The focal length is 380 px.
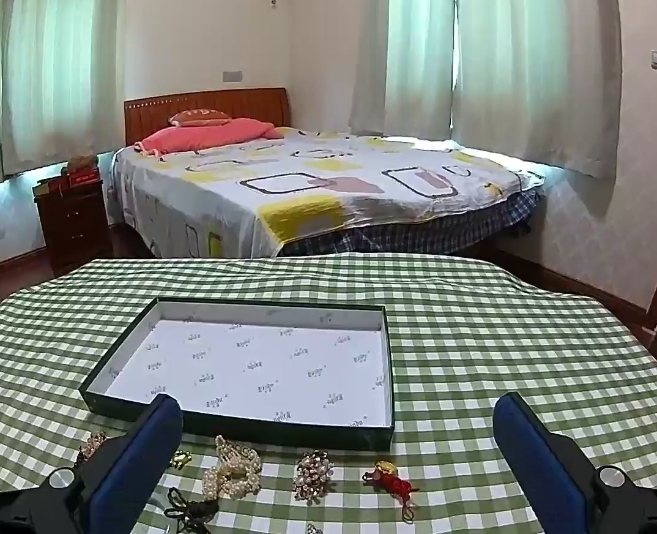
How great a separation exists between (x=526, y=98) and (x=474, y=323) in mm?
1453

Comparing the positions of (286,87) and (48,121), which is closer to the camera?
(48,121)

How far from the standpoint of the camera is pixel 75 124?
1.96 meters

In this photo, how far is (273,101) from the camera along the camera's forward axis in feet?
9.54

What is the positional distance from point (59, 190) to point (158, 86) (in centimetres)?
107.4

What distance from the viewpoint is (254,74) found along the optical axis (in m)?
2.78

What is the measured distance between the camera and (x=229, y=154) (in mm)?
1751

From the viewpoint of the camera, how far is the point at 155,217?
56.80 inches

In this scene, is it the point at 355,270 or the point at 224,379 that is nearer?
the point at 224,379

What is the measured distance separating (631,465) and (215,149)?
2241 mm

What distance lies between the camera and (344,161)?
56.38 inches

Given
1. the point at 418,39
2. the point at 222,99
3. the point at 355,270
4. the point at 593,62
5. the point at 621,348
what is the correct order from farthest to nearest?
the point at 222,99, the point at 418,39, the point at 593,62, the point at 355,270, the point at 621,348

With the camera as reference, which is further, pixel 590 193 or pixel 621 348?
pixel 590 193

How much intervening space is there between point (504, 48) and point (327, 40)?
145.2 centimetres

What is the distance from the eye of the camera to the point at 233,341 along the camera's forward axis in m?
0.47

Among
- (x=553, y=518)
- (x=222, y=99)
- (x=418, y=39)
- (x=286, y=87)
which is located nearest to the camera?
(x=553, y=518)

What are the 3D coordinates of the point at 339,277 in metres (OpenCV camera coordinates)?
(0.020, 0.018, 0.684)

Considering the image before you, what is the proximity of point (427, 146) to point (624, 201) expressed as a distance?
3.549 ft

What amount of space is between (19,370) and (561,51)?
205.0cm

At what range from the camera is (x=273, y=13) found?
265.4cm

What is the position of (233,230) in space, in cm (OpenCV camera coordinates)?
(-22.2, -8.7, 86.8)

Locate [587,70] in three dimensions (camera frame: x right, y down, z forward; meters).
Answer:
(1.095, -0.872, 1.171)

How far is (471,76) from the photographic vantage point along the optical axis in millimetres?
1651
